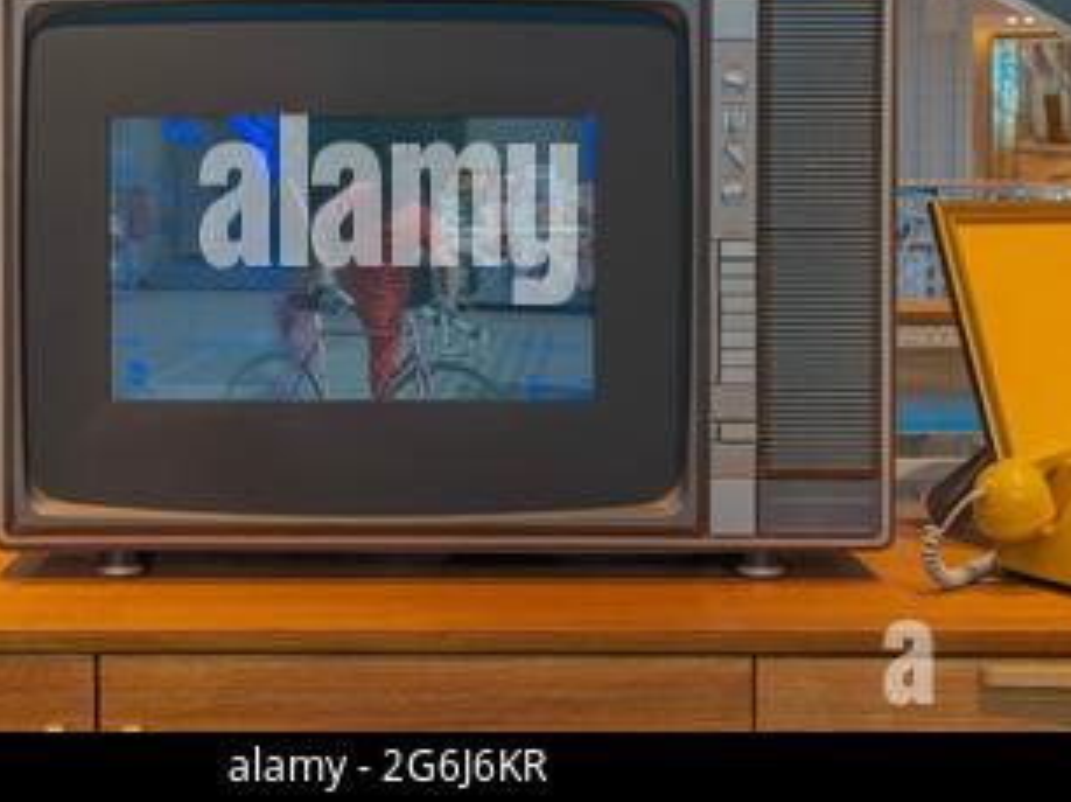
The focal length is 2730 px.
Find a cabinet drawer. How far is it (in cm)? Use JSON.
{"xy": [418, 691], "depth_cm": 198.0}
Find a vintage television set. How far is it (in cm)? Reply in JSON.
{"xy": [442, 257], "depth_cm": 209.4}
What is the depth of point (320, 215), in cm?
209.8
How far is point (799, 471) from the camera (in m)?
2.101
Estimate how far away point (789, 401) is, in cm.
210.0
